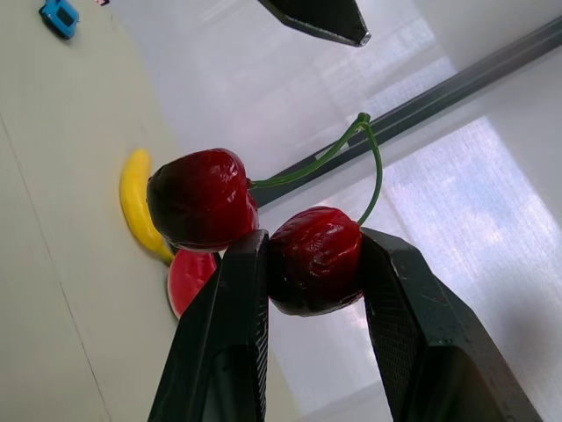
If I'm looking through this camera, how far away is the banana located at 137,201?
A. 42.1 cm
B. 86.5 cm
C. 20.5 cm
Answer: A. 42.1 cm
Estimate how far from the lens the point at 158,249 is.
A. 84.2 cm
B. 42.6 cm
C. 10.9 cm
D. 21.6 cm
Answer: B. 42.6 cm
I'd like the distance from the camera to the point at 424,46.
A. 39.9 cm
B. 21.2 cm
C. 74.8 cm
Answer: C. 74.8 cm
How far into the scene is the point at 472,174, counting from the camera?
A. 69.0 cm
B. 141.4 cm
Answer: A. 69.0 cm
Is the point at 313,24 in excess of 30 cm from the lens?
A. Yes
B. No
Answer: B. No
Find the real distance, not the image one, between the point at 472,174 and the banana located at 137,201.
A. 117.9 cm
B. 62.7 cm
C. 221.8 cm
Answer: B. 62.7 cm
